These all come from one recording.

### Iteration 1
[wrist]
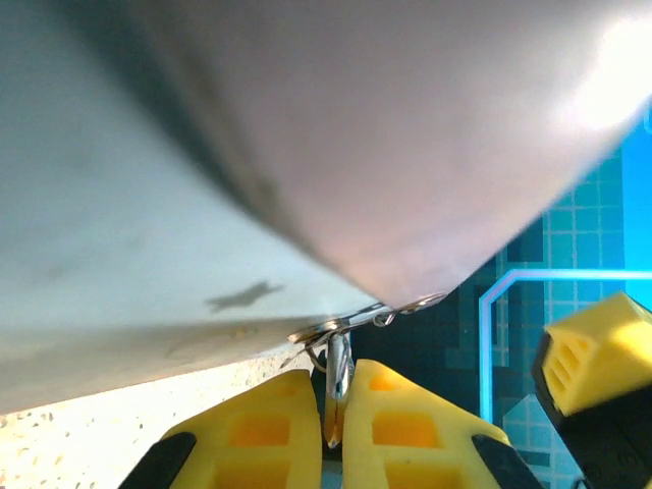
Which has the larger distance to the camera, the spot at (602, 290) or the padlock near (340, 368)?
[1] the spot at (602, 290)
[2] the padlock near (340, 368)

1

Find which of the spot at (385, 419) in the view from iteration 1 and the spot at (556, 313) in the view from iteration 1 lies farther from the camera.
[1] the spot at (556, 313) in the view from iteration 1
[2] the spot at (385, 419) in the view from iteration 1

1

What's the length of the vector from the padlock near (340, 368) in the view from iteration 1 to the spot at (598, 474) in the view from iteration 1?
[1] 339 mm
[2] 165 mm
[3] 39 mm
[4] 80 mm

2


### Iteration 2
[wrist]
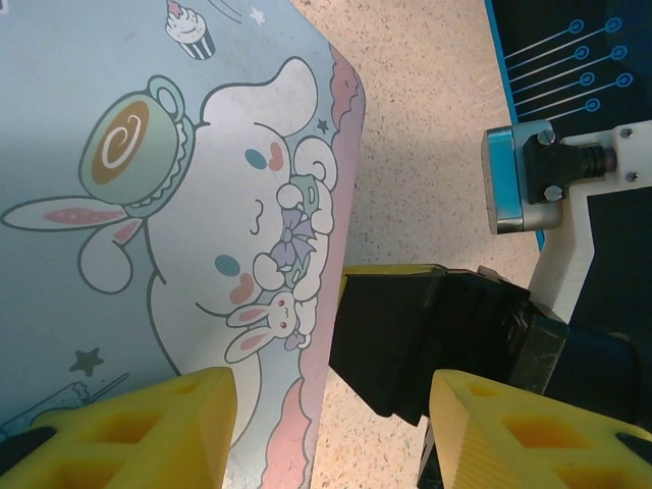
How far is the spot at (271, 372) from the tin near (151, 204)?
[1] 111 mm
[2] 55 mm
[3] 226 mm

2

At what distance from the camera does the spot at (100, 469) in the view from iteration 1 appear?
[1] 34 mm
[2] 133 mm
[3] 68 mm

2

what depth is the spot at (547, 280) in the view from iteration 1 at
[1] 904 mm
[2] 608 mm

2

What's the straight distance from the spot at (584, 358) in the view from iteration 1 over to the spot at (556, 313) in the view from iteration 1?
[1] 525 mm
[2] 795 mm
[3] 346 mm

1

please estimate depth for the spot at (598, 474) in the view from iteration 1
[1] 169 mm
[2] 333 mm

1

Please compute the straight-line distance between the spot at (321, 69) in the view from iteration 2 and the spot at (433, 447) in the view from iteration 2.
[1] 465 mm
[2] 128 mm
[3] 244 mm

2

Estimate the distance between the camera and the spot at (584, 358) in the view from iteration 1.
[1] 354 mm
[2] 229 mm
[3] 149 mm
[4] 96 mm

3

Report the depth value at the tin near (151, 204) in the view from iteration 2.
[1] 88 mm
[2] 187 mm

1

